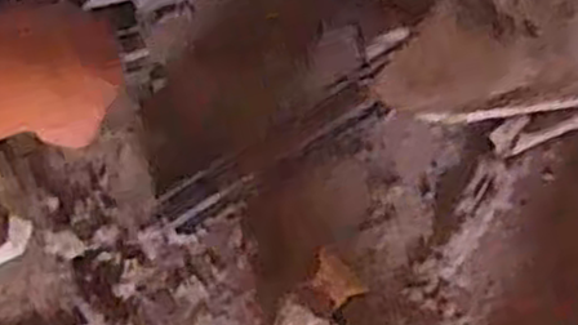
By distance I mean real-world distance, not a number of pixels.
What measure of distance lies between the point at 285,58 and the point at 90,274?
8.30 inches

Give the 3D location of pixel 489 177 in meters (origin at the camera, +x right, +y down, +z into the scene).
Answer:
(0.136, 0.010, 0.675)

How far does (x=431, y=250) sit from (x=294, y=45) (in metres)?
0.186

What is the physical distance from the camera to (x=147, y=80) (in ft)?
2.246

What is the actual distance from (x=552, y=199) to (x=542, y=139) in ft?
0.136

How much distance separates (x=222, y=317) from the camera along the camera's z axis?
65.0 centimetres

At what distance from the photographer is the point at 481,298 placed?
65.7 cm

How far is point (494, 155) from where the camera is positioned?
68.5 centimetres

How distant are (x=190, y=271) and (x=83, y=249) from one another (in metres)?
0.074

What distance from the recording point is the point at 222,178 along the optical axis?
0.658 meters

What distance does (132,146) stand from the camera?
68.4 centimetres

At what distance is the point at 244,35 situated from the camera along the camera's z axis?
72.8 centimetres

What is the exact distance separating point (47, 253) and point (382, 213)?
0.228m

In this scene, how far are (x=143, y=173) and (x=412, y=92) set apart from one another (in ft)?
0.625

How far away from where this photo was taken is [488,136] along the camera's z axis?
684mm

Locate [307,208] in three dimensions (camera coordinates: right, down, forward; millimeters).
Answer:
(13, 31, 672)

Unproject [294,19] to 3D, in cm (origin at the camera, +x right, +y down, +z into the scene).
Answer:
(0.4, -10.5, 72.7)

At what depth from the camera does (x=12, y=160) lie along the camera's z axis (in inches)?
25.69
